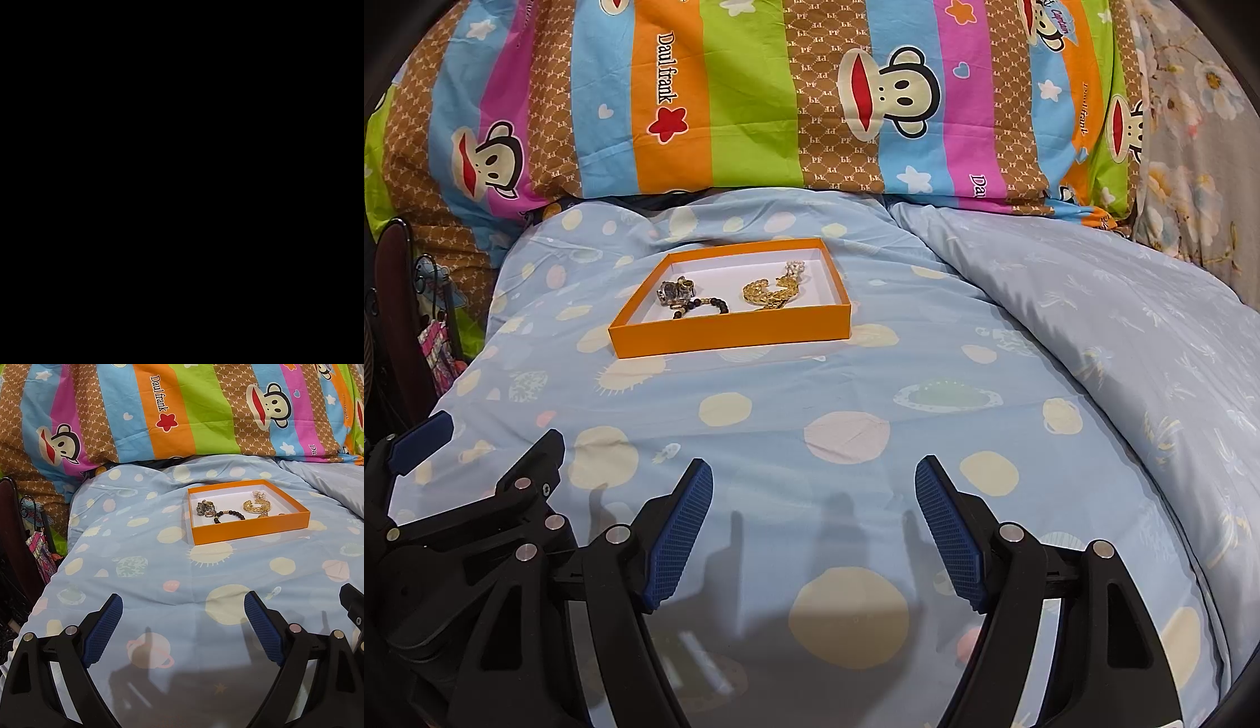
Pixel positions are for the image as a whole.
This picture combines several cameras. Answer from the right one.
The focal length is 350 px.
### How far does the camera sit from point [918, 425]?
0.199 meters

### How far does the camera sit from point [698, 217]?
0.504 meters

### How far does the camera sit from point [838, 309]?
0.266 meters

### How far does the camera sit from point [997, 568]?
0.062 meters

### How far does the camera sit from point [721, 317]?
0.259 meters

